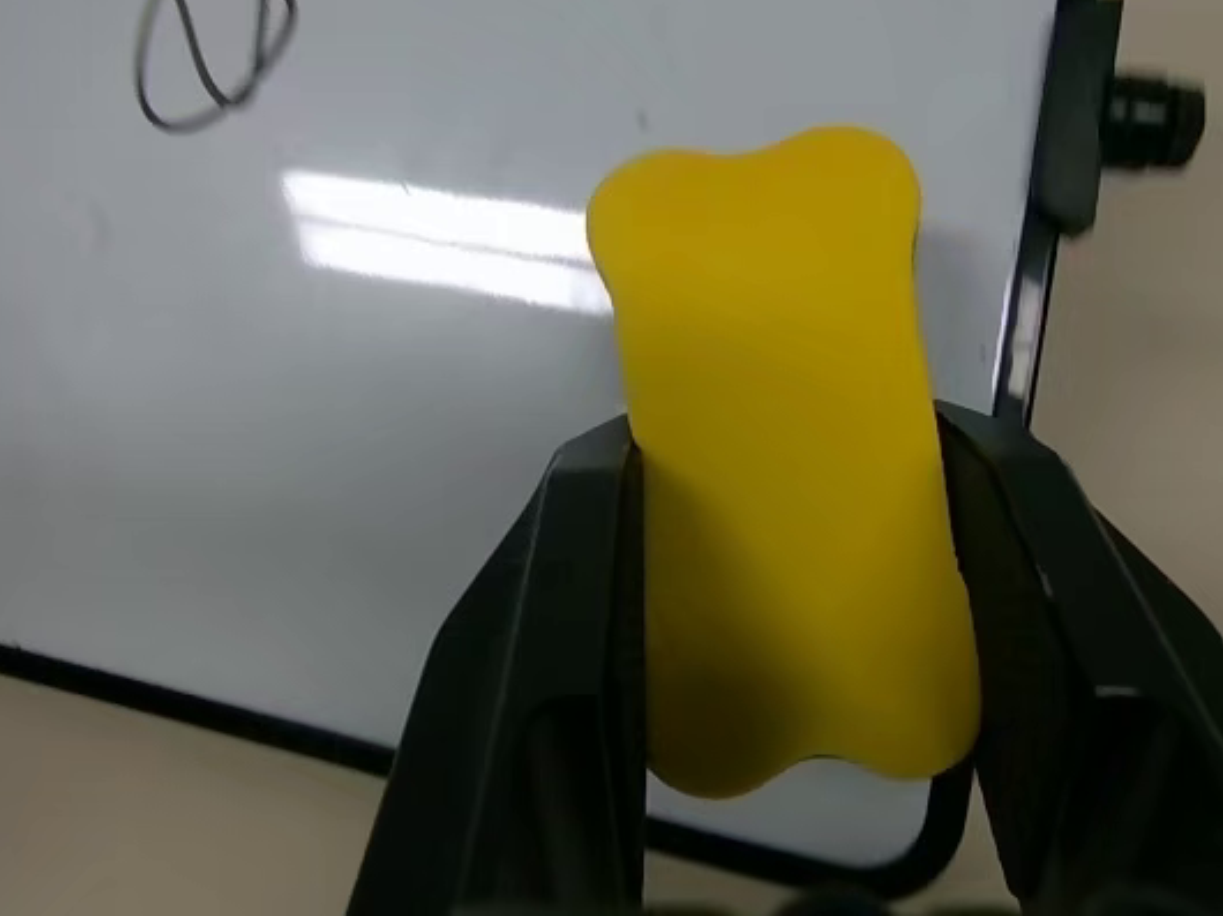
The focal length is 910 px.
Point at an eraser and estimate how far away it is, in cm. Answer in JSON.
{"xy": [785, 464], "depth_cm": 8.7}
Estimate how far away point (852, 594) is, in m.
0.083
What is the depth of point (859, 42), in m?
0.138
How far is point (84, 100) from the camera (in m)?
0.153
